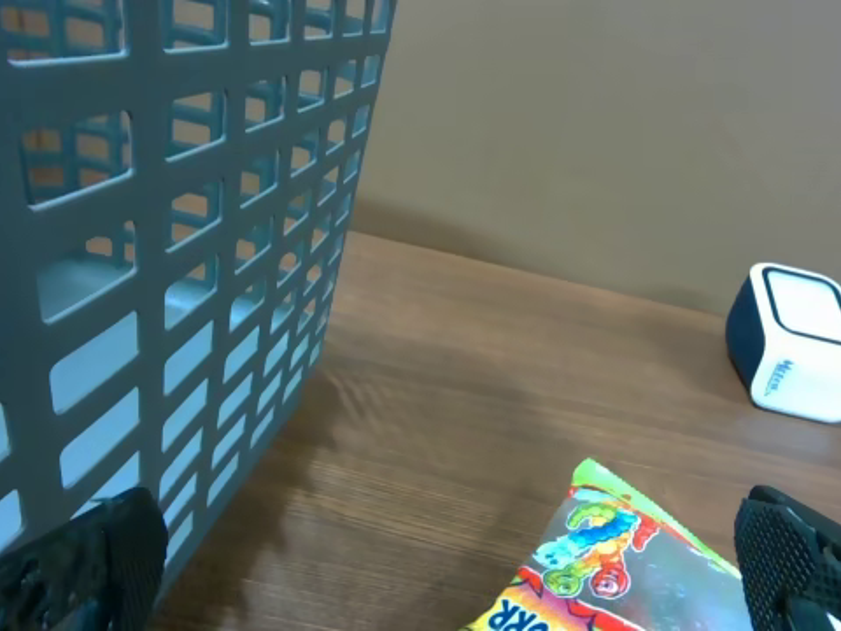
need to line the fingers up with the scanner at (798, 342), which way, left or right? Hmm, right.
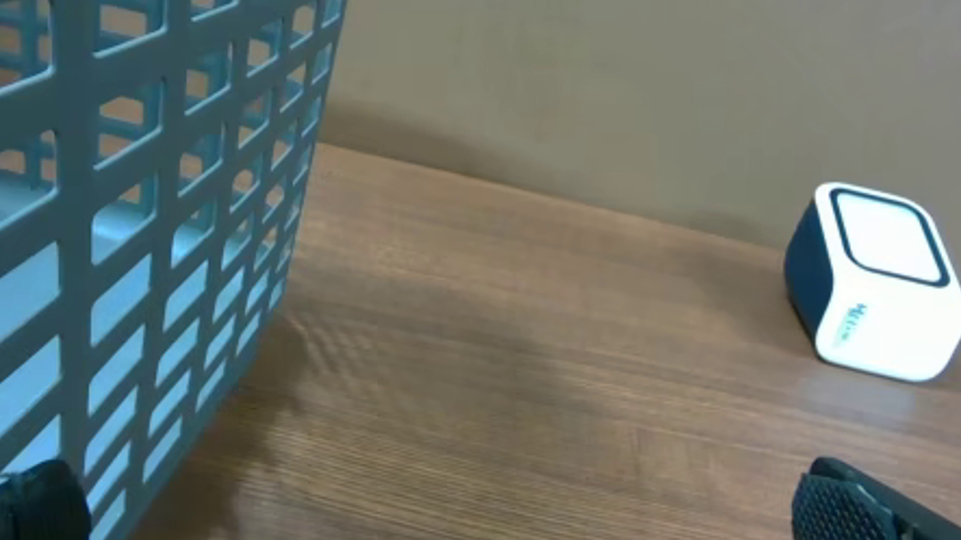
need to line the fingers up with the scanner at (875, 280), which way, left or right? Hmm, right.
